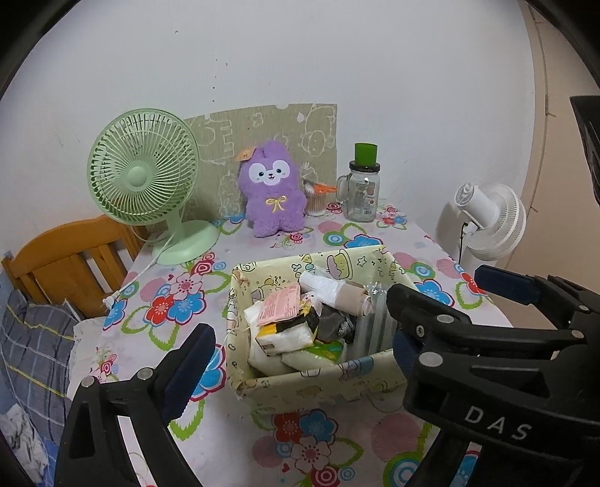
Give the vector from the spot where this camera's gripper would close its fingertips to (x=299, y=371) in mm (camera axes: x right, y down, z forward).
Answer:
(-3, 70, 74)

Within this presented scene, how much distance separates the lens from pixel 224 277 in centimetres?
40.2

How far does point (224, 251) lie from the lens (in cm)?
46.7

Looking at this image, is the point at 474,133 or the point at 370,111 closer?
the point at 370,111

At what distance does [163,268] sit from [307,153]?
0.45 metres

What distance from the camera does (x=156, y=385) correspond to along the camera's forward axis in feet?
0.21

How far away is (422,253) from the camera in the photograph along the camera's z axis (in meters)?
0.43

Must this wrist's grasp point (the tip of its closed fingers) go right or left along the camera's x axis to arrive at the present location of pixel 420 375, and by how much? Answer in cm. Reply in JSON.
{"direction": "right", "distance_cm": 3.3}

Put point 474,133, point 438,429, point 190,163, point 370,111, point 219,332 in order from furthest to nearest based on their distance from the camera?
point 474,133, point 370,111, point 190,163, point 219,332, point 438,429

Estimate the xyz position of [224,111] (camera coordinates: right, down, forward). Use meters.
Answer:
(-0.186, -0.356, 0.438)

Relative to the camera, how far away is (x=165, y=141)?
0.921 ft

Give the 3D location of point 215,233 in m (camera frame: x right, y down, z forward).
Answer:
(-0.205, -0.066, 0.514)

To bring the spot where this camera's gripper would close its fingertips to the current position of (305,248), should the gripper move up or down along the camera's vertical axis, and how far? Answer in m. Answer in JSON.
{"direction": "up", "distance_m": 0.061}

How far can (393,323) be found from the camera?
0.752 ft

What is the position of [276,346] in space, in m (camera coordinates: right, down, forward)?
(-0.023, 0.074, 0.190)

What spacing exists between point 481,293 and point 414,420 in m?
0.28

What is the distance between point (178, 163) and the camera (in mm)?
311

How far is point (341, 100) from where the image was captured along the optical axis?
0.48 m

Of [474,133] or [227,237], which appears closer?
[227,237]

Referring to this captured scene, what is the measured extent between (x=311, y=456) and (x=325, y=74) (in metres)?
0.71

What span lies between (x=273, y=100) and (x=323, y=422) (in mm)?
616

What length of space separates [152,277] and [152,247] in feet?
0.43

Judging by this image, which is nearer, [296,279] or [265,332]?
[265,332]

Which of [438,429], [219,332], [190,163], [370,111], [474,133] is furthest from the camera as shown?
[474,133]

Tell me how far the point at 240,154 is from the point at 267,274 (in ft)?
1.18

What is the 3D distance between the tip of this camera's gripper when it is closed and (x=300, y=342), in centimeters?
6.5

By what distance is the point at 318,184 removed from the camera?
53.3 cm
